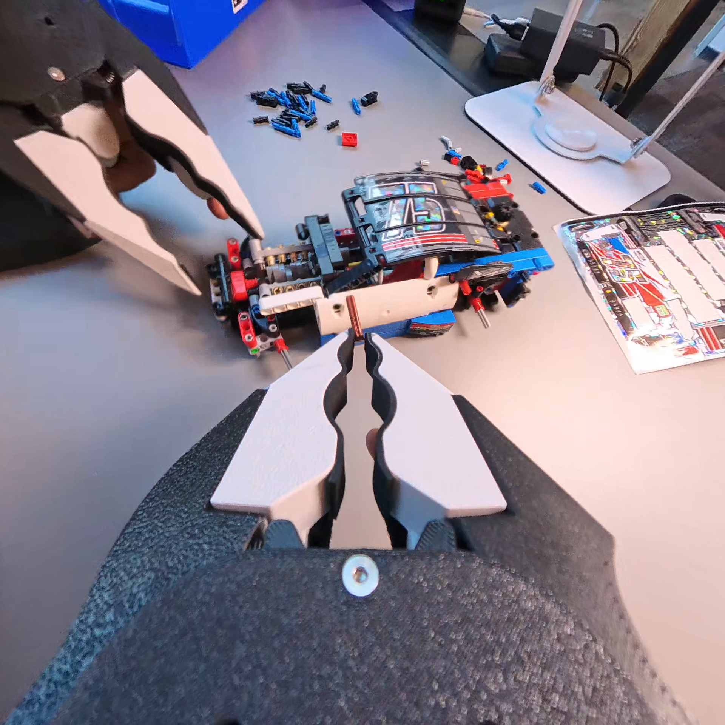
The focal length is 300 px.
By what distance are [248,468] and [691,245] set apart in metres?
0.42

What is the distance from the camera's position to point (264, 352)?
0.22 metres

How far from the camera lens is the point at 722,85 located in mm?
2146

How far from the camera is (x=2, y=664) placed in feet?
0.46

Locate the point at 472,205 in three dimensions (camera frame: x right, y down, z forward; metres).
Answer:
(0.074, -0.105, 0.204)

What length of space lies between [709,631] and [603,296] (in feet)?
0.77

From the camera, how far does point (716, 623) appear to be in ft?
0.58

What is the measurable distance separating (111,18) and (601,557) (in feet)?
1.35

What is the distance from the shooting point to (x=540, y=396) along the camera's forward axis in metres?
0.23

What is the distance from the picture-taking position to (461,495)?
66 mm

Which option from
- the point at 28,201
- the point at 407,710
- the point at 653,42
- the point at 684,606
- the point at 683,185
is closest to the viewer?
the point at 407,710

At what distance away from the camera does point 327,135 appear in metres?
0.33

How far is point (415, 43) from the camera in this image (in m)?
0.44

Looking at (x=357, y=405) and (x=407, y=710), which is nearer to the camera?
(x=407, y=710)

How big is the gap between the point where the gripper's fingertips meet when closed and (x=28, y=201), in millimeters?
277

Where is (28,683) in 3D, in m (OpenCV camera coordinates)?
(-0.152, 0.146, 0.138)

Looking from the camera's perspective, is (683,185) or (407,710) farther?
(683,185)

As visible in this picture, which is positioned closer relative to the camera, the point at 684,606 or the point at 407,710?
the point at 407,710

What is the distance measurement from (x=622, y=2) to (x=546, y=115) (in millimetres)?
4000

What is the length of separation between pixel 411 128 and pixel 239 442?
0.41 meters

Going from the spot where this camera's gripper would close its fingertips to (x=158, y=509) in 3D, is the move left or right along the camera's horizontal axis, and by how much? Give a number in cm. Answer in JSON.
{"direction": "left", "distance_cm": 4.2}

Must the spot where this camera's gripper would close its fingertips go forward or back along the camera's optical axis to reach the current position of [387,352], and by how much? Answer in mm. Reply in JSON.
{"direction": "back", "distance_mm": 36}

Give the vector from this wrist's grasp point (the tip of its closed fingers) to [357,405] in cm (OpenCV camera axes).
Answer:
(-0.3, 4.4, 5.7)

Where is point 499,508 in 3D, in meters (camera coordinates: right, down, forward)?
(0.029, 0.031, 0.064)

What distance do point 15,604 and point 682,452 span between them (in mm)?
412

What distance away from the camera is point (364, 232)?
0.18 metres

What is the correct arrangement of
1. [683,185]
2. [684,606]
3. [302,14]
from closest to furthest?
[684,606] < [683,185] < [302,14]
